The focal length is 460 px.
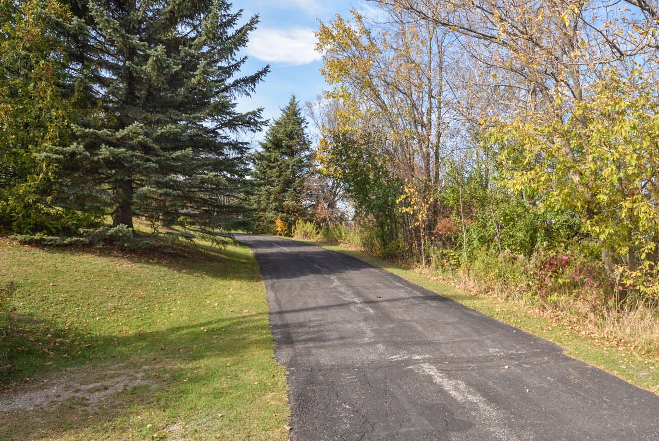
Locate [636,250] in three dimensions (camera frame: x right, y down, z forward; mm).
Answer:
(5304, 522, 7403)

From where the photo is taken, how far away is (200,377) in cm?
587

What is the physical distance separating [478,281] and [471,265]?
93cm

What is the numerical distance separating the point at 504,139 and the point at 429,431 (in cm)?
602

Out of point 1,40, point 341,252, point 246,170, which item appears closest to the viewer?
point 1,40

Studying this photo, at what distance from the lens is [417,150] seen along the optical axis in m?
16.5

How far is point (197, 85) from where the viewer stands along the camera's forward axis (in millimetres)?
13888

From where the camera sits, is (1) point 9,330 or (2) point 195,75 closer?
(1) point 9,330

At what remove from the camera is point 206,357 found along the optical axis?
668 centimetres

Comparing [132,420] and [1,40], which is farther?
[1,40]

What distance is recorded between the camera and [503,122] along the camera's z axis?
334 inches

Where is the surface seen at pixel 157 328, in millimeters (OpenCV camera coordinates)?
(-3000, 1913, 8329)

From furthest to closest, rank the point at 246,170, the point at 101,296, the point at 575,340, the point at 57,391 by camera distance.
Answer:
the point at 246,170
the point at 101,296
the point at 575,340
the point at 57,391

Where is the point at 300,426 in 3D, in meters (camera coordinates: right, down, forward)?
(-0.26, 1.94, 4.30)

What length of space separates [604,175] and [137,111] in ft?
38.7

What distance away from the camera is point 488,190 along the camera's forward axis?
11.6 metres

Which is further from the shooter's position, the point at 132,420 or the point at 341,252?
the point at 341,252

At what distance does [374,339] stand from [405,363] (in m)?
1.22

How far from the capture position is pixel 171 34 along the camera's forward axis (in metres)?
13.6

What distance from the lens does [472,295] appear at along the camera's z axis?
10486 millimetres

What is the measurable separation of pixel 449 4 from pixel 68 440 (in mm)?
9599

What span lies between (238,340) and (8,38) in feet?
34.3

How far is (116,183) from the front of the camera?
13910 millimetres
